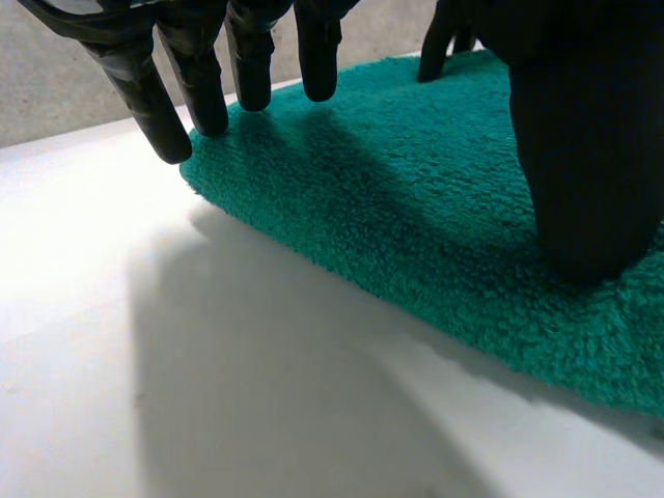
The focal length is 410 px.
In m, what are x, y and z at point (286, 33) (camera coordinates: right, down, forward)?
(-0.075, -0.357, 0.661)

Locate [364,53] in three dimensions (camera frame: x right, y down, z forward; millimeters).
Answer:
(57, -361, 735)

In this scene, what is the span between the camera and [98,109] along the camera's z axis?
57.9 centimetres

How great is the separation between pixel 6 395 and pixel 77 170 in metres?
0.314

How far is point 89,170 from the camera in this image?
42.0 cm

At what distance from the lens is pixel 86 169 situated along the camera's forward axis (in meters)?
0.424

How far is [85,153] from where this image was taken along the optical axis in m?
0.474

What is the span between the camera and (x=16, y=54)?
20.32 inches

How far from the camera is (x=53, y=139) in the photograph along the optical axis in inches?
21.61

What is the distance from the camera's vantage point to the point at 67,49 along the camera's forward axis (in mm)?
538

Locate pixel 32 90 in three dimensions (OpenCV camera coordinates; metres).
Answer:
(-0.400, -0.216, 0.537)

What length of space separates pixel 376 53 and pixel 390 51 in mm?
33

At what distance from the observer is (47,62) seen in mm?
534

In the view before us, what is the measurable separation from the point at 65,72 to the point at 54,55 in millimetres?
22

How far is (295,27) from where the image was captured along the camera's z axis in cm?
66.0
